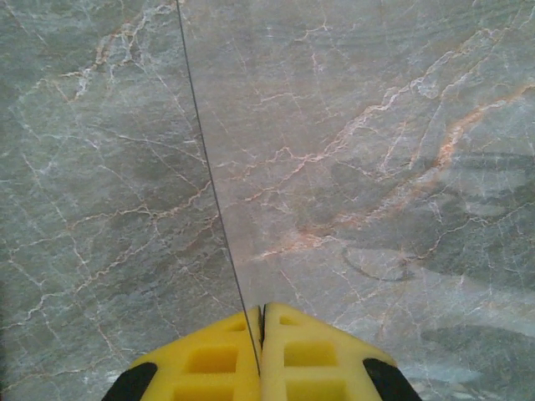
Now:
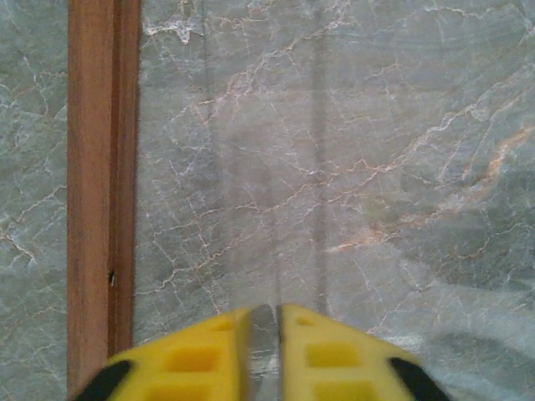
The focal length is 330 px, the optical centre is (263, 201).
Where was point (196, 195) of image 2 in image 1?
[65, 198]
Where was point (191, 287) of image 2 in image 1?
[68, 316]
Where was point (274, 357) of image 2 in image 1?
hidden
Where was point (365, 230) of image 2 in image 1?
[293, 233]
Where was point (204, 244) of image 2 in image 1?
[82, 261]
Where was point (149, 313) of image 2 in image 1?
[11, 353]
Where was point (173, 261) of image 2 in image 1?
[40, 284]
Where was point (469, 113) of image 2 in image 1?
[415, 88]
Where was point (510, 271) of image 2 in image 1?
[464, 272]
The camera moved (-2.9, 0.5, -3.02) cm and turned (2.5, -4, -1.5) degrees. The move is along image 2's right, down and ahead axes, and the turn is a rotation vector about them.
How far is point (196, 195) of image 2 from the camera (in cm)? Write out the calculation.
In image 1: (65, 198)
Lens distortion: small
With the camera's turn undone = (65, 198) rotated by (-2.5, 4, 1.5) degrees = (95, 208)
Disparity in x = 95 - 196 = -101 px
Pixels from centre = 95 - 263 = -168 px
Depth = (focal length * move right - pixels from centre * move ahead) / disparity = (330 * (-2.9) - (-168) * (-3.02)) / (-101) = (-957 - 507.36) / (-101) = -1464.36 / (-101) = 14.5 cm
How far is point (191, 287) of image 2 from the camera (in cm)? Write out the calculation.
In image 1: (68, 316)
Lens distortion: small
With the camera's turn undone = (68, 316) rotated by (-2.5, 4, 1.5) degrees = (92, 323)
Disparity in x = 92 - 191 = -99 px
Pixels from centre = 92 - 263 = -171 px
Depth = (focal length * move right - pixels from centre * move ahead) / disparity = (330 * (-2.9) - (-171) * (-3.02)) / (-99) = (-957 - 516.42) / (-99) = -1473.42 / (-99) = 14.9 cm
